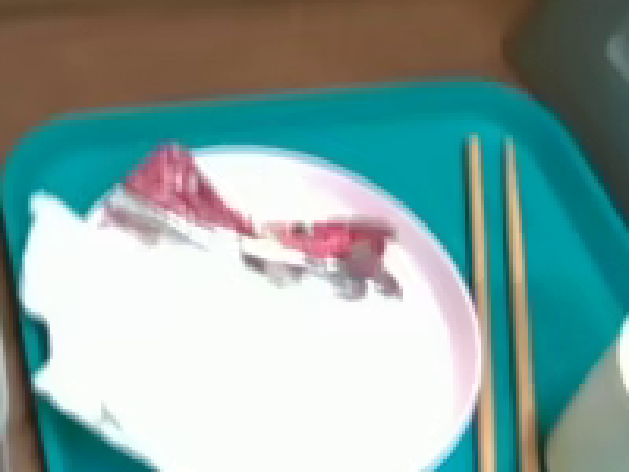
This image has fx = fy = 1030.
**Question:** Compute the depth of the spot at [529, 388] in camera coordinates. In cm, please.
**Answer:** 49.0

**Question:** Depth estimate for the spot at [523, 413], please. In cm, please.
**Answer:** 48.1

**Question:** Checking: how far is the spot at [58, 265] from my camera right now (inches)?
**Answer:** 17.0

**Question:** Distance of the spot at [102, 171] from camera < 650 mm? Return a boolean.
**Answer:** true

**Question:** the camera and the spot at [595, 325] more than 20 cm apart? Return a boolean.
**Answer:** true

